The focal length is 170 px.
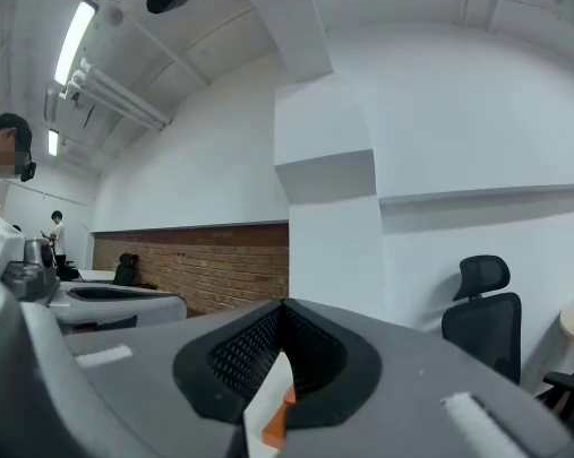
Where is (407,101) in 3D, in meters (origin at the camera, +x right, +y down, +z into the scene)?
(0.651, -0.670, 0.659)

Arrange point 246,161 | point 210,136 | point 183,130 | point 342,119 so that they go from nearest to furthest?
1. point 342,119
2. point 246,161
3. point 210,136
4. point 183,130

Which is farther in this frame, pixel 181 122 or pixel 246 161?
pixel 181 122

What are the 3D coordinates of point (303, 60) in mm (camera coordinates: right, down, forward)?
(88, -821, 609)

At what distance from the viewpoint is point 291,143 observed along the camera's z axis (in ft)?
2.223

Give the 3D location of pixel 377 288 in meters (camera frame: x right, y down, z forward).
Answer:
(0.355, 0.240, 0.616)

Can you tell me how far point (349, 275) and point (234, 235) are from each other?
0.781m

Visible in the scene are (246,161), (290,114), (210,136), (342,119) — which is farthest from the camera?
(210,136)

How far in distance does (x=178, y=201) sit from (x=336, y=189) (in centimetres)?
122.0

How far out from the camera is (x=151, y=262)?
1505 millimetres

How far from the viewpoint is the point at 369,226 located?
0.662 meters

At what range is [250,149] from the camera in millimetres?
1024

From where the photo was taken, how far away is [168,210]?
4.179 feet

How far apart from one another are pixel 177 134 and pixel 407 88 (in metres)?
2.033

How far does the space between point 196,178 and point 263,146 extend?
602 mm

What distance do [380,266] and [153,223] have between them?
177.8cm

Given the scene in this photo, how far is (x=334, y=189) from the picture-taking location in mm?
705

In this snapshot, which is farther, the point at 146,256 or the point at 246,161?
the point at 146,256

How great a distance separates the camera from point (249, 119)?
1080 mm

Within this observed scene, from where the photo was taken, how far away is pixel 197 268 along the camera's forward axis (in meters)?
1.231

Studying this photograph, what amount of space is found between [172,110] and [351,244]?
2573 mm

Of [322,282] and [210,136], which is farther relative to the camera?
[210,136]

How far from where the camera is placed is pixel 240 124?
110.4 cm
